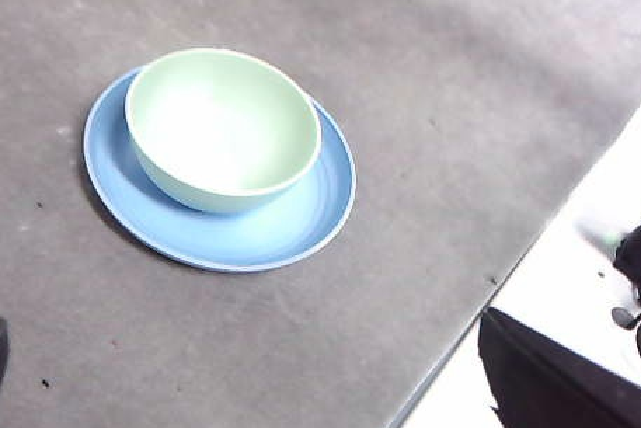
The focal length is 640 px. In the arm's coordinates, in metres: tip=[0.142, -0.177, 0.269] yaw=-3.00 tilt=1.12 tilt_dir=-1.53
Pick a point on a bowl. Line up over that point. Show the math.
Bowl: pixel (225, 129)
Where the gripper would land: below the image
Error right in the image ~ 0.029 m
Error up in the image ~ 0.312 m
Image right, in the arm's axes = (cos(yaw), sin(yaw)) = (cos(-3.00), sin(-3.00)) = (-0.990, -0.141)
Image up, in the arm's axes = (-sin(yaw), cos(yaw)) = (0.141, -0.990)
Move = error right * image right + error up * image up = 0.029 * (-0.990, -0.141) + 0.312 * (0.141, -0.990) = (0.015, -0.313) m
Target = tip + move = (0.142, -0.177) + (0.015, -0.313) = (0.157, -0.490) m
Length of the move = sqrt(0.015**2 + (-0.313)**2) = 0.313 m
Lined up before the move (within 0.02 m)? 0.313 >= 0.02, so no
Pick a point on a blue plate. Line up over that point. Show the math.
Blue plate: pixel (268, 237)
Where the gripper would land: below the image
Error right in the image ~ 0.062 m
Error up in the image ~ 0.210 m
Image right, in the arm's axes = (cos(yaw), sin(yaw)) = (cos(-3.00), sin(-3.00)) = (-0.990, -0.141)
Image up, in the arm's axes = (-sin(yaw), cos(yaw)) = (0.141, -0.990)
Move = error right * image right + error up * image up = 0.062 * (-0.990, -0.141) + 0.210 * (0.141, -0.990) = (-0.032, -0.217) m
Target = tip + move = (0.142, -0.177) + (-0.032, -0.217) = (0.110, -0.394) m
Length of the move = sqrt((-0.032)**2 + (-0.217)**2) = 0.219 m
Lined up before the move (within 0.02 m)? 0.219 >= 0.02, so no
